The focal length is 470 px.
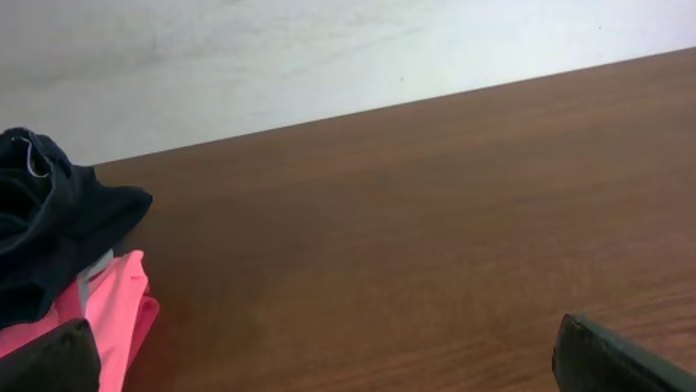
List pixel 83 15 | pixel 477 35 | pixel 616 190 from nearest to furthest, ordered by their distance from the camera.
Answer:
pixel 616 190 → pixel 83 15 → pixel 477 35

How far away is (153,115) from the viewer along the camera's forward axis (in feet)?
1.95

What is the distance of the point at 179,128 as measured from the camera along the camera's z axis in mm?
609

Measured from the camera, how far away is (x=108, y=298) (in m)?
0.33

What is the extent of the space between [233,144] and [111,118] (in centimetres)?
16.1

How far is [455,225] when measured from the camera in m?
0.40

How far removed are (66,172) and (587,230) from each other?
0.35 meters

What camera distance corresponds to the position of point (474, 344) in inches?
11.65

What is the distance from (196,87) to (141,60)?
7.2 cm

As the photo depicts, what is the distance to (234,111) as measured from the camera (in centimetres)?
60.7

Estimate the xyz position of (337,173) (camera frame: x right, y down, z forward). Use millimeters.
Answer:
(-11, -24, 497)

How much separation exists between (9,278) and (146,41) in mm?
419

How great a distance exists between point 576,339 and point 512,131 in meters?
0.46

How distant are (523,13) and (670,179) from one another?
0.943 ft

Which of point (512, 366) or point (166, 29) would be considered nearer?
point (512, 366)

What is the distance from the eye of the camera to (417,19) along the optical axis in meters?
0.58

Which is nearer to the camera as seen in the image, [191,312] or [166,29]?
[191,312]

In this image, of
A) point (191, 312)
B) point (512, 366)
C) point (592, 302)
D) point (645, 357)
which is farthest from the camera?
point (191, 312)

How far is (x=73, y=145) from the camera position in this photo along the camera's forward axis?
0.60 metres

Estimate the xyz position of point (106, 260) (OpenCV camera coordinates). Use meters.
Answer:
(-0.170, 0.046, 0.328)

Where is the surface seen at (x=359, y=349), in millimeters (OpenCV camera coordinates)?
(7, 97, 305)

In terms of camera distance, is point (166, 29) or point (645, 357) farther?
point (166, 29)

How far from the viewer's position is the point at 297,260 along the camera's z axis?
15.29 inches
